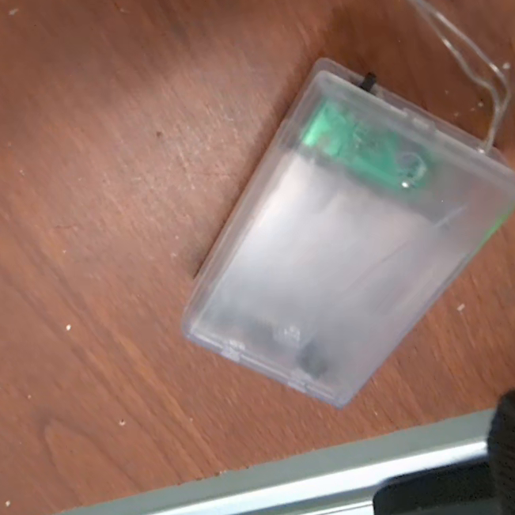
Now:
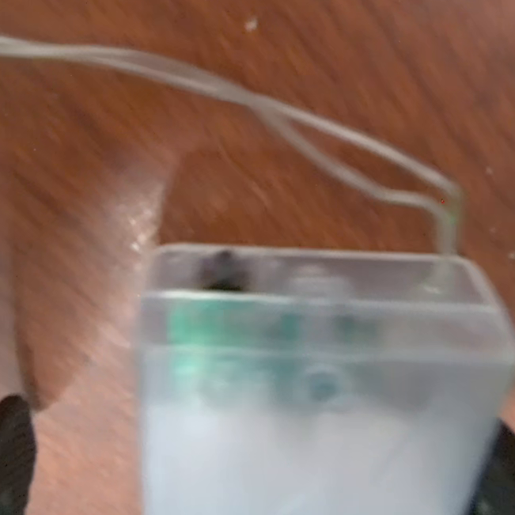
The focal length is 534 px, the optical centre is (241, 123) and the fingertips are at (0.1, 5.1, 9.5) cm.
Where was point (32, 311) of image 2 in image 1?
[133, 91]
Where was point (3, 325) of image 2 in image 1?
[110, 97]
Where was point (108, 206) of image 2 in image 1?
[206, 23]
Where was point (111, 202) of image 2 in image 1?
[208, 20]
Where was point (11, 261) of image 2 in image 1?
[131, 49]
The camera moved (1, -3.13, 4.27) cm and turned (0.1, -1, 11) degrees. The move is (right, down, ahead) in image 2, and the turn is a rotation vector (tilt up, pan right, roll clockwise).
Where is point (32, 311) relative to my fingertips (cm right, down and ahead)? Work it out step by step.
Same point in image 1: (133, 91)
Lens distortion: small, but non-square pixels can throw off triangulation
Estimated depth ~ 8.9 cm
Right of the camera ~ -3.5 cm
Down from the camera ~ 2.9 cm
Offset = (right, down, depth) - fingertips = (-3.5, 2.9, 8.9) - (0.1, 5.1, 9.5) = (-3.6, -2.2, -0.6) cm
Between the fingers? no
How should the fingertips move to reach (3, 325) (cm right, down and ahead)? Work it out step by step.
Same point in image 1: (110, 97)
Lens distortion: small, but non-square pixels can throw off triangulation
Estimated depth ~ 9.0 cm
Right of the camera ~ -4.0 cm
Down from the camera ~ 3.2 cm
Offset = (right, down, depth) - fingertips = (-4.0, 3.2, 9.0) - (0.1, 5.1, 9.5) = (-4.1, -1.9, -0.5) cm
Between the fingers? no
